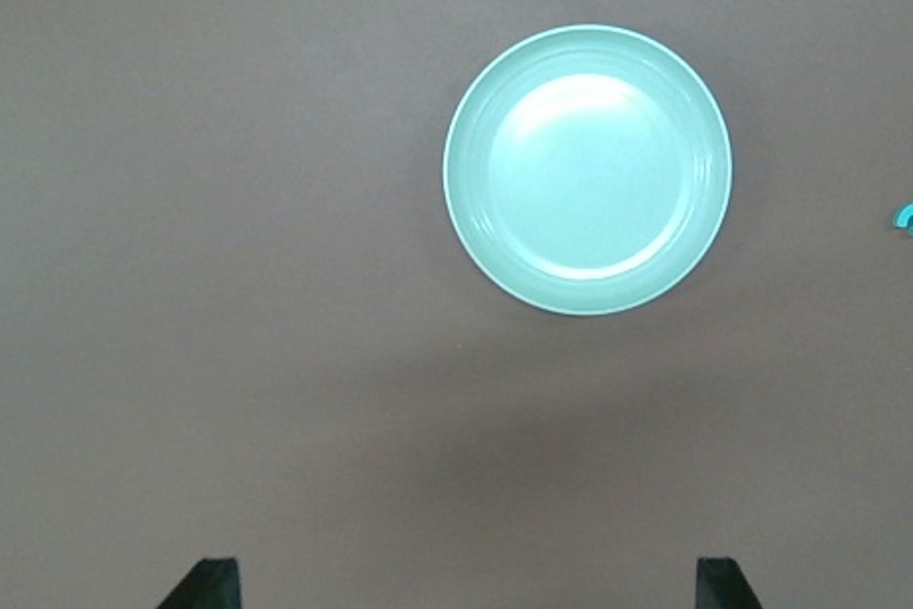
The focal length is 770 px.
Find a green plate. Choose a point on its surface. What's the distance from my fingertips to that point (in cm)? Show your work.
Where the fingertips would meet: at (471, 574), depth ≈ 16.4 cm
Green plate: at (585, 156), depth ≈ 54.4 cm
Forward = object depth − fingertip depth = 54.4 − 16.4 = 38.0 cm
Right of the fingertips ≈ 5.7 cm
Down from the fingertips ≈ -15.2 cm
Distance = √(forward² + right² + down²) = √(38.0² + 5.7² + (-15.2)²) = 41.3 cm
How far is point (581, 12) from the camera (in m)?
0.54
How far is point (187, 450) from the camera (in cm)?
58.5
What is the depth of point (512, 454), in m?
0.58
